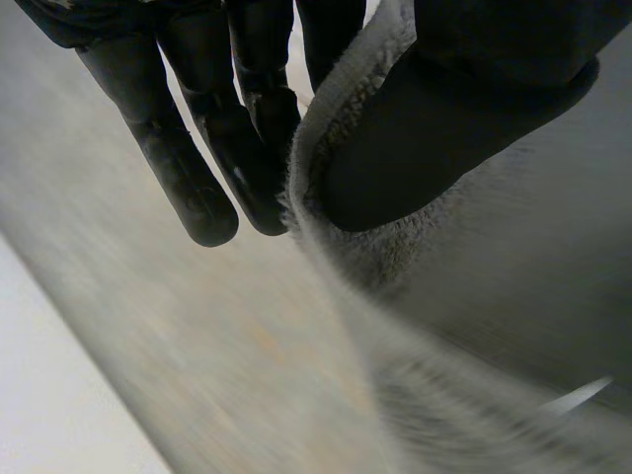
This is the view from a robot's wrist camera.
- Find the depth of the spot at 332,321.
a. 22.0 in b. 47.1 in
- a
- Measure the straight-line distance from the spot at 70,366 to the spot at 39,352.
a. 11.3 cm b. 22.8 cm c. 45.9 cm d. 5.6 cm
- d
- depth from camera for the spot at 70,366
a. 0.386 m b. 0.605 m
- b
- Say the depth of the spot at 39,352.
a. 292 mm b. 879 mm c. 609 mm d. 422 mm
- c
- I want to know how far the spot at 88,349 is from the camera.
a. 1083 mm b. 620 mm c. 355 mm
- b
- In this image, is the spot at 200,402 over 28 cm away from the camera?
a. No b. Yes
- b
